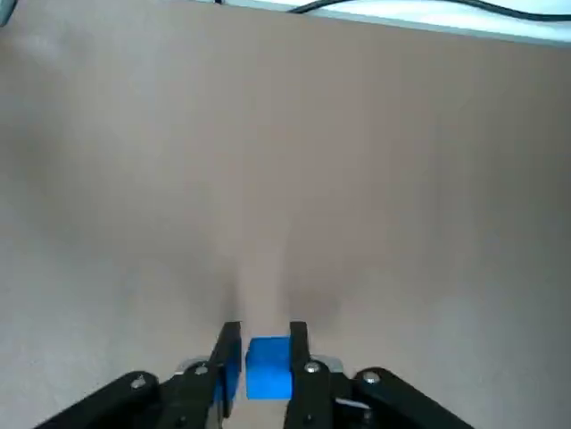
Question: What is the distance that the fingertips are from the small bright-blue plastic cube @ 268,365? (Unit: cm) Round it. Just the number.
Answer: 2

